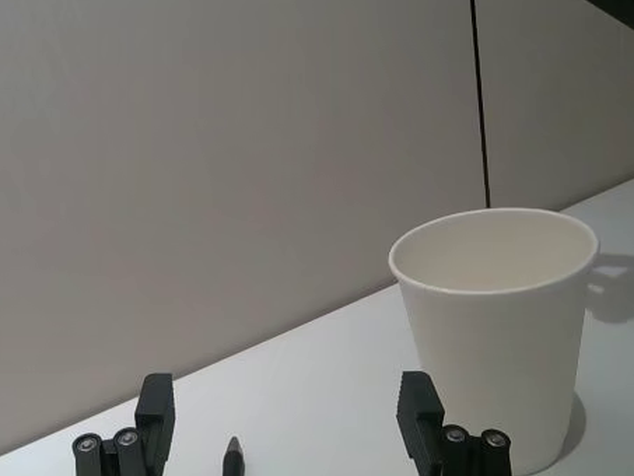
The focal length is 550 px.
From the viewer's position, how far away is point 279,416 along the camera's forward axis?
34.7cm

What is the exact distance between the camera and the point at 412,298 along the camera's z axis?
0.243 meters

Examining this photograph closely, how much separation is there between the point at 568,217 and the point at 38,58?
0.980 feet

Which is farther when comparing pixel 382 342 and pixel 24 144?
pixel 382 342

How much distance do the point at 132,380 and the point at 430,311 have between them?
255 millimetres

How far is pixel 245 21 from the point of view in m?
0.368

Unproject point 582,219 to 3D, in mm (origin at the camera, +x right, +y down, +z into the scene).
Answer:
(236, -16, 514)

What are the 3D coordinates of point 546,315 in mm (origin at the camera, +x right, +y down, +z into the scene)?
(92, 31, 227)

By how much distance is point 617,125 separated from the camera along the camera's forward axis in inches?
21.97

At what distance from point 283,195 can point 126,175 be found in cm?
11.5

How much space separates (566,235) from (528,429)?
3.57 inches

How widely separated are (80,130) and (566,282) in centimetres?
28.3

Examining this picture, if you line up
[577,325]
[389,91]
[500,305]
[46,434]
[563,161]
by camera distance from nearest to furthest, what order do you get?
[500,305] < [577,325] < [46,434] < [389,91] < [563,161]

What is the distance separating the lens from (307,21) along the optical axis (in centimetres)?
38.8

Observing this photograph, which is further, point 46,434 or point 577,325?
point 46,434

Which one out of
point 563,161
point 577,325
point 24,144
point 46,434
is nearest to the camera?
point 577,325

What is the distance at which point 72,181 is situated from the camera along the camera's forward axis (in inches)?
13.44

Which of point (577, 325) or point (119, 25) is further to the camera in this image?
point (119, 25)

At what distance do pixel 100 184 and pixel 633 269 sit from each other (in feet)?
1.263

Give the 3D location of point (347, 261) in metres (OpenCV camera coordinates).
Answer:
(0.024, 0.019, 0.458)

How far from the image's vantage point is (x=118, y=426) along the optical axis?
0.366 meters

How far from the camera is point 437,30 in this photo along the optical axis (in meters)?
0.439

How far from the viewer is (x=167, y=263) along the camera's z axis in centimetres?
38.5
